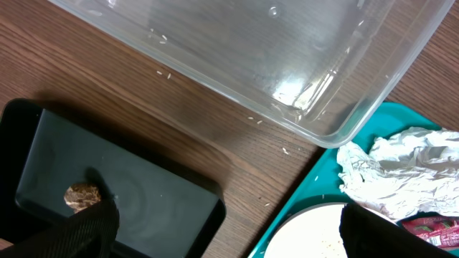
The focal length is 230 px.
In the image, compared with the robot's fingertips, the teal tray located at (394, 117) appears higher.
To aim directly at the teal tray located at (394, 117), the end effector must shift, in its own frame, down.
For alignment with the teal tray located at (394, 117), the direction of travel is right.
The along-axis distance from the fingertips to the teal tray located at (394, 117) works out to 17.3 cm.
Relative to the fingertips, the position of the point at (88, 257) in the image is lower.
